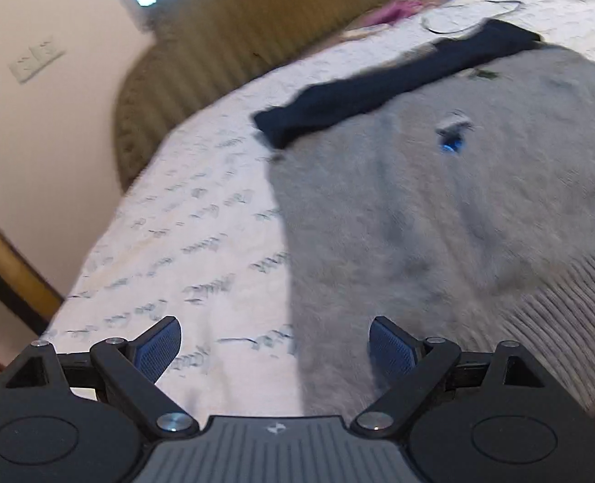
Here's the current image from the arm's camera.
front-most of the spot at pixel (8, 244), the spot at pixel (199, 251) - The spot at pixel (199, 251).
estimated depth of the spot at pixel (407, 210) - 20.6 cm.
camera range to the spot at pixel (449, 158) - 23.4 cm.
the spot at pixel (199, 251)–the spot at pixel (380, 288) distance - 18.6 cm.
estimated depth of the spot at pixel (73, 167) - 83.9 cm.
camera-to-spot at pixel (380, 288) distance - 18.1 cm.
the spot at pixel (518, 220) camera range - 16.3 cm.
